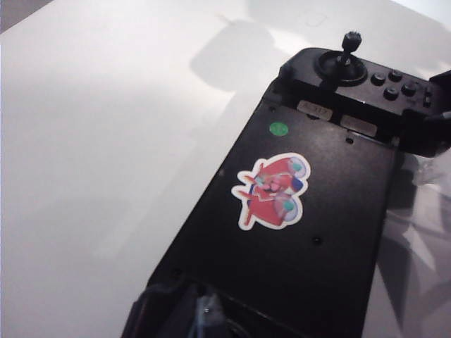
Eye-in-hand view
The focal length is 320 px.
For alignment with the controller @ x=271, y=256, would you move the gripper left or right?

right

